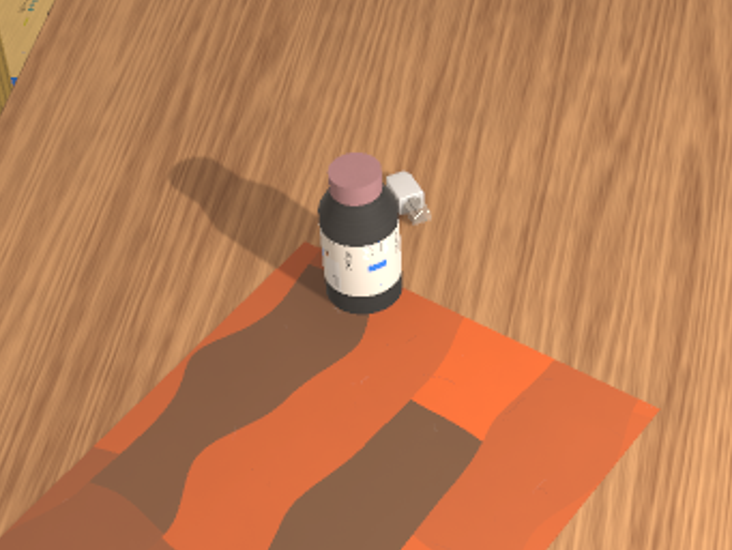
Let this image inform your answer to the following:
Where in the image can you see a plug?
[408, 196]

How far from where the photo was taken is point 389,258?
3.832ft

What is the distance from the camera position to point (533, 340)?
1.17m

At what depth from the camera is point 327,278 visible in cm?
118.7

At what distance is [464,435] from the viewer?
1.12m

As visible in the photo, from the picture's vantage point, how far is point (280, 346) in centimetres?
117.6

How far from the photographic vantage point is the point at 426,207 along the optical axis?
4.061 feet

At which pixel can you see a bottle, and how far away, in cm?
(359, 237), 114.6 cm

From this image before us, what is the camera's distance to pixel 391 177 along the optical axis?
1255 mm
